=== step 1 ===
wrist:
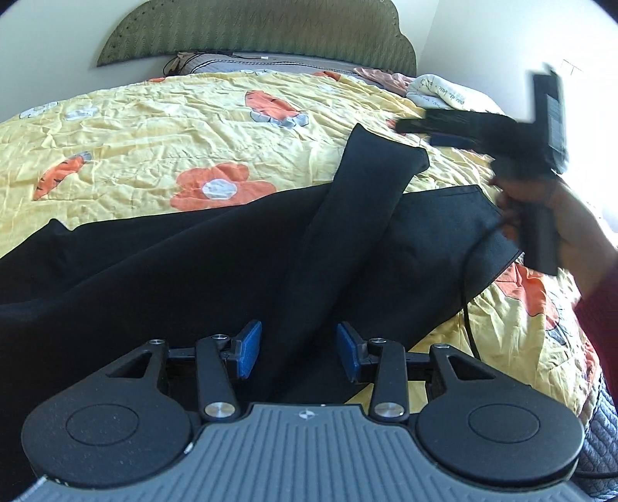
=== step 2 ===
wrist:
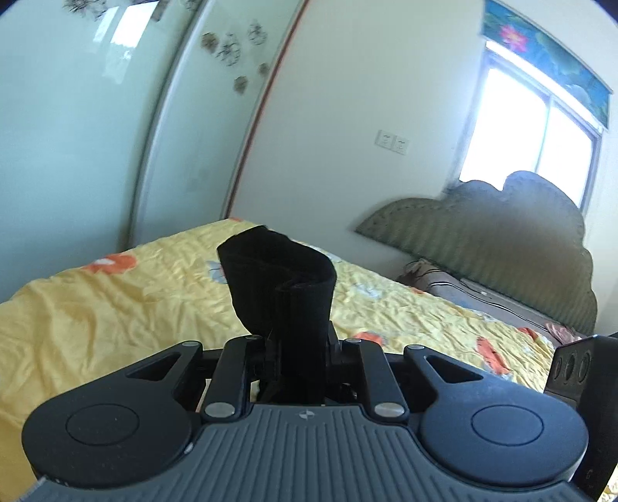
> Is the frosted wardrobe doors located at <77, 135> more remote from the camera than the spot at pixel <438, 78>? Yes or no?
no
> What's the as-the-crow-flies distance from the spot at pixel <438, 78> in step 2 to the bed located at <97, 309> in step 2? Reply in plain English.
The distance separating the spot at pixel <438, 78> in step 2 and the bed located at <97, 309> in step 2 is roughly 178.0cm.
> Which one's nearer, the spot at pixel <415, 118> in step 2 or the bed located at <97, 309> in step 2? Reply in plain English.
Out of the spot at pixel <415, 118> in step 2 and the bed located at <97, 309> in step 2, closest to the camera is the bed located at <97, 309> in step 2.
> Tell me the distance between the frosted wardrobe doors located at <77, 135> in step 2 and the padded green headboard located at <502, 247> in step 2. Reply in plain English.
As the crow flies, the frosted wardrobe doors located at <77, 135> in step 2 to the padded green headboard located at <502, 247> in step 2 is 194.7cm.
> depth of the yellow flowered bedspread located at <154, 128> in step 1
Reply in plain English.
The yellow flowered bedspread located at <154, 128> in step 1 sits 31.9cm from the camera.
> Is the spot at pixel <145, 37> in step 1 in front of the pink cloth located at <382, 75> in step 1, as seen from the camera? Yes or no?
yes
